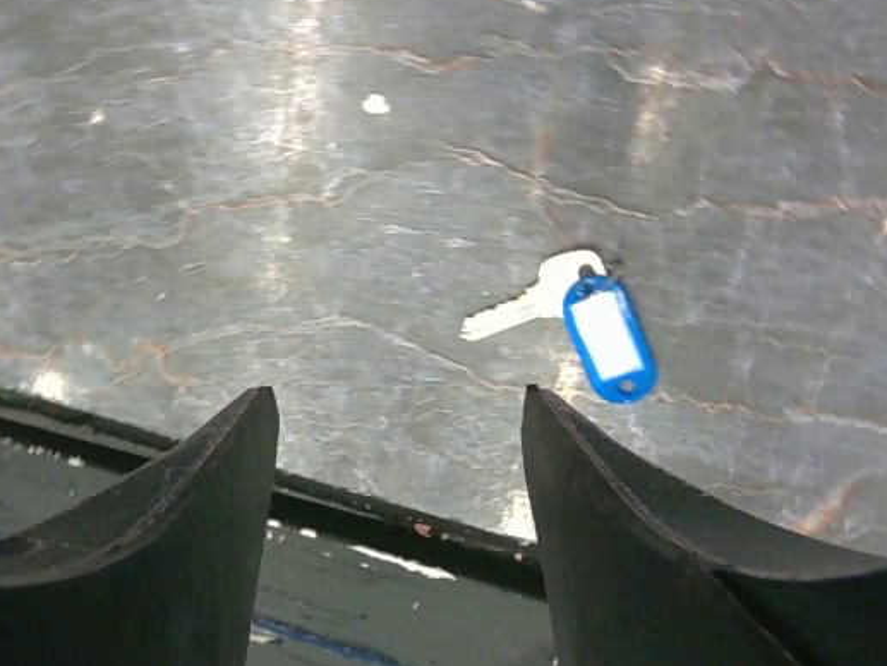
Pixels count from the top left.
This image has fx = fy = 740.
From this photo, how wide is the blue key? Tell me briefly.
The blue key: about 2.1 centimeters.
